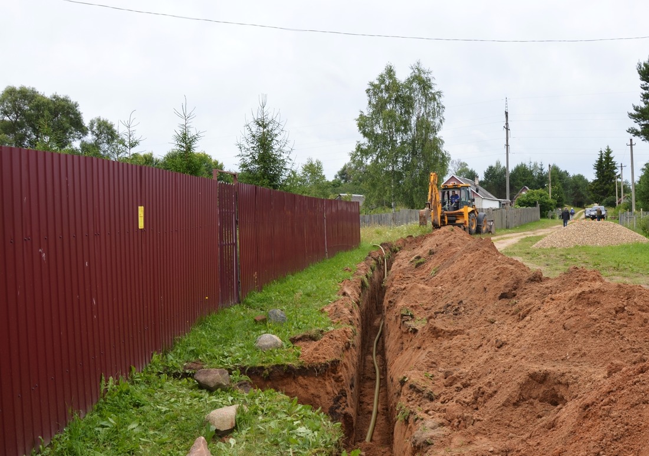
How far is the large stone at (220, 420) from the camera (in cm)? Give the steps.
Edges: (205, 419), (236, 419)
True size ~ 25.7 cm
Size in the image = 236 - 205 = 31 px
Focal length ~ 550 px
Depth = focal length * true size / size in the image = 550 * 25.7 / 31 = 456.0 cm
